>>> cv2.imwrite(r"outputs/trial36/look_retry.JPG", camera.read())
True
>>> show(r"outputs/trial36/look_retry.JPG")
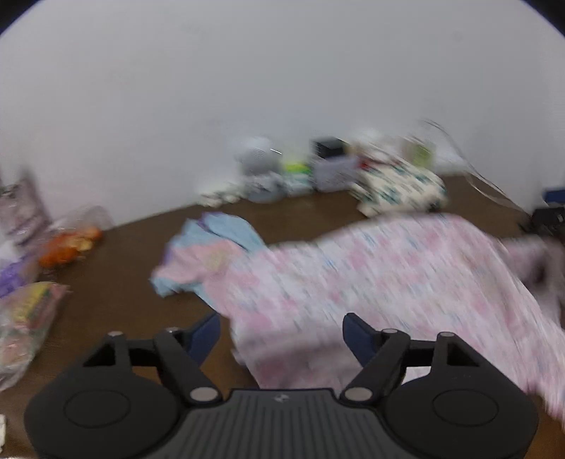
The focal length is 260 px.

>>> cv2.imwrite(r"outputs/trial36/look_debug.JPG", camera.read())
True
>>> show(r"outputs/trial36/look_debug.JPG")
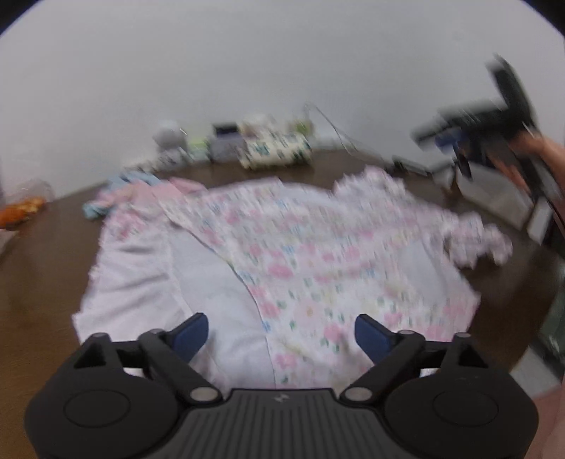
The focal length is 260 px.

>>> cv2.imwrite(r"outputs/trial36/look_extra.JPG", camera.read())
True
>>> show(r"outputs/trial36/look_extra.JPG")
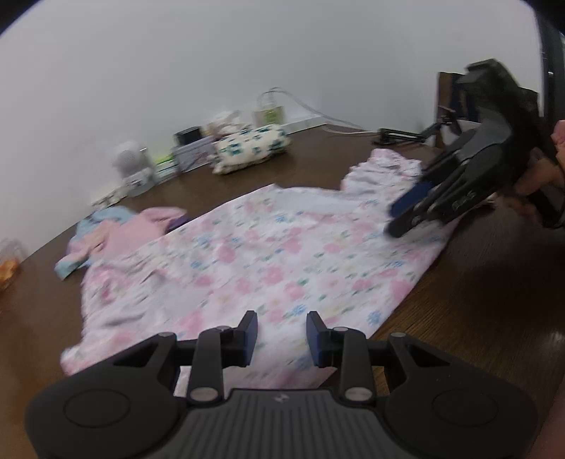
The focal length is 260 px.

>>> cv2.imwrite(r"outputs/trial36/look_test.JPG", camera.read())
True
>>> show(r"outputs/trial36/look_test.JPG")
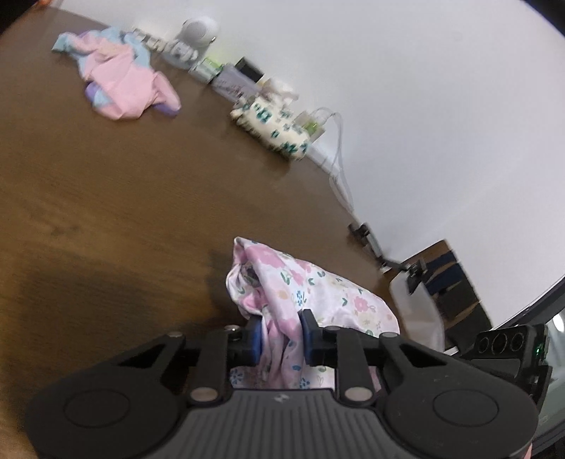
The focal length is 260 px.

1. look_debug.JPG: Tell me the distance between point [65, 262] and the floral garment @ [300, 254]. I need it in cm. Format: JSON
{"answer_cm": 33.2}
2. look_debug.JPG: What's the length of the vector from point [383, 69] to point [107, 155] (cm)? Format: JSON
{"answer_cm": 95.6}
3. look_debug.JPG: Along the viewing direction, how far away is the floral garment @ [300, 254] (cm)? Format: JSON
{"answer_cm": 27.4}
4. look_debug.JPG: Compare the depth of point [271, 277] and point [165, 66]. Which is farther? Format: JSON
{"answer": "point [165, 66]"}
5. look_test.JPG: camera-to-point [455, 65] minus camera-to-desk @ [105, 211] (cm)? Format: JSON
{"answer_cm": 36.9}
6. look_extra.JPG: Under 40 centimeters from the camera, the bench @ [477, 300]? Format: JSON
{"answer": true}
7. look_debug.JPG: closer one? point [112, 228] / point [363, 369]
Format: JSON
{"answer": "point [363, 369]"}
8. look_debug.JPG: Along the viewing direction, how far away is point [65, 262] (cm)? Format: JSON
{"answer_cm": 28.2}
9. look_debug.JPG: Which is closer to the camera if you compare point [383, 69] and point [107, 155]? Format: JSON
{"answer": "point [107, 155]"}
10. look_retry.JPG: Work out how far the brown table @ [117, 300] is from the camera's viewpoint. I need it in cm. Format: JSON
{"answer_cm": 35.1}
